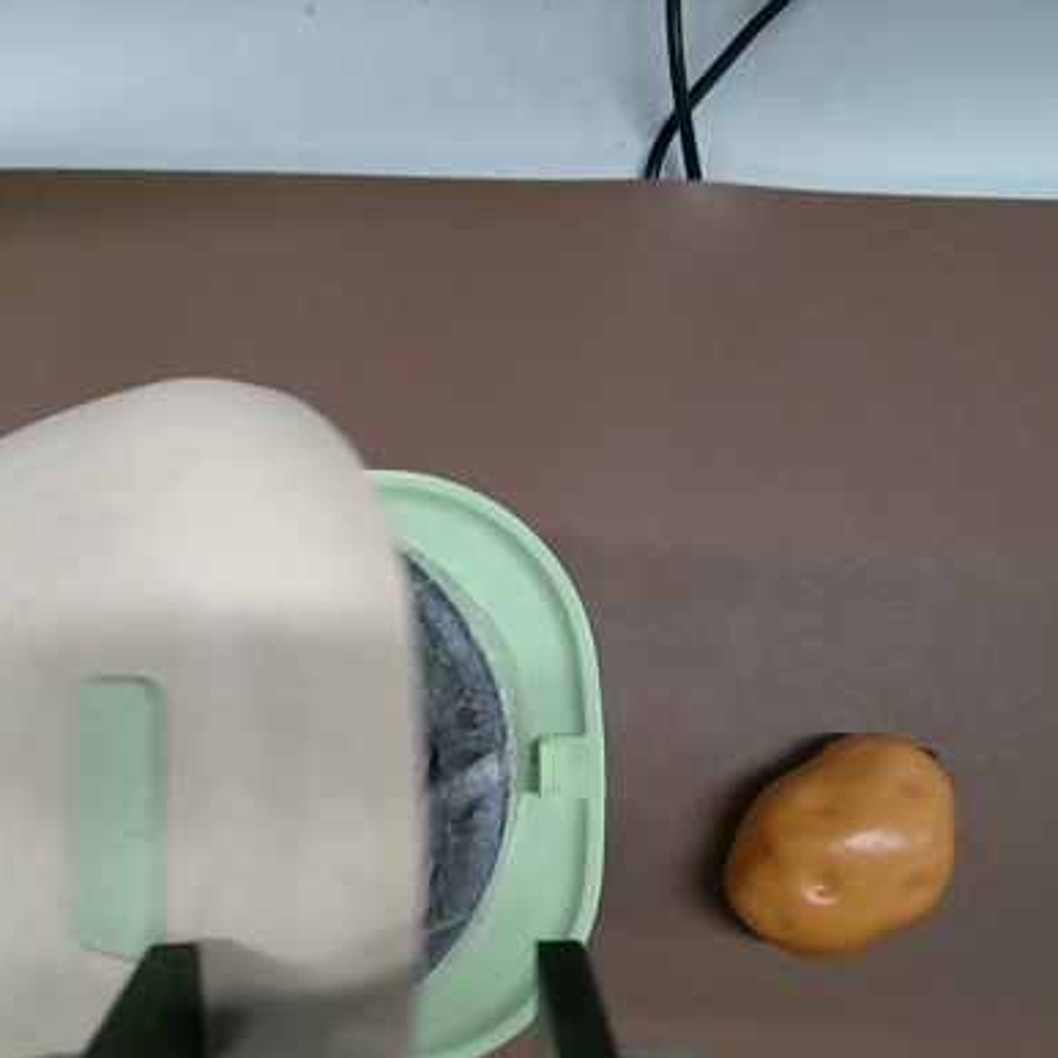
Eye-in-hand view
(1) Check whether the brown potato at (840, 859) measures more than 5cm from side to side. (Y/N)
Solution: Y
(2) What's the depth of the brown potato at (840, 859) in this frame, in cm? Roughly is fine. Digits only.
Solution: 37
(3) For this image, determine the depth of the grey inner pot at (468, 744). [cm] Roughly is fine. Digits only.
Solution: 27
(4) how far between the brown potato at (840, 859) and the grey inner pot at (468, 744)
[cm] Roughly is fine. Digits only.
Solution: 18
